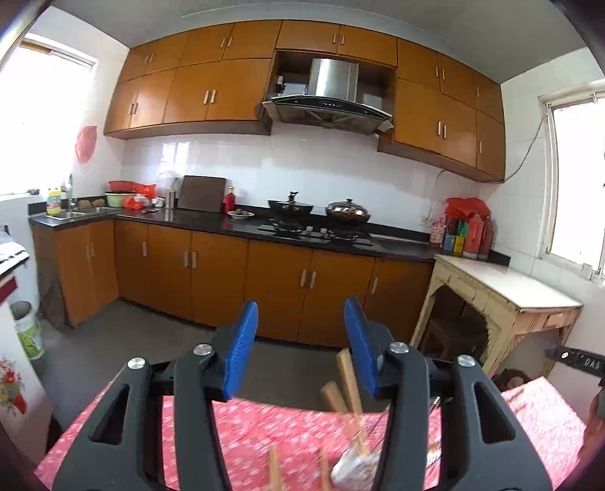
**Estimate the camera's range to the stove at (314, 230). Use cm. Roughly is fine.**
approx. 152 cm

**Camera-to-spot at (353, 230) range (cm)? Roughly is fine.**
approx. 160 cm

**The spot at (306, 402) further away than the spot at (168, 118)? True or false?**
false

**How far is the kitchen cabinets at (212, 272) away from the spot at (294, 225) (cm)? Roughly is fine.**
approx. 62 cm

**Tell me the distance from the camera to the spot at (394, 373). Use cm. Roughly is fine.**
approx. 6 cm

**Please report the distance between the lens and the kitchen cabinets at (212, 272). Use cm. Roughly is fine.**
approx. 139 cm

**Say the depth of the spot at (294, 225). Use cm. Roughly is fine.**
approx. 155 cm

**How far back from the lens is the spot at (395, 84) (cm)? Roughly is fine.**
approx. 128 cm

